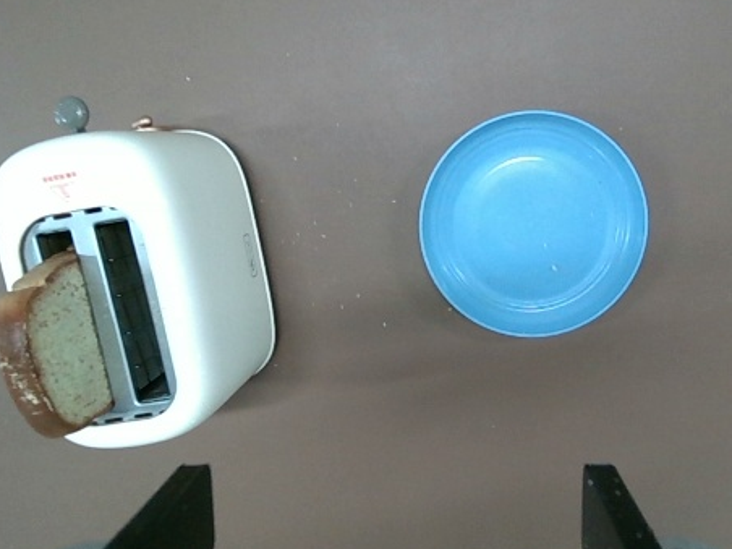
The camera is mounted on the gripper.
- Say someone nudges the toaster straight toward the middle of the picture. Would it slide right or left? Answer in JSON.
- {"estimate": "right"}
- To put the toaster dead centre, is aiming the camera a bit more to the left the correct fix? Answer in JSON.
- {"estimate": "yes"}
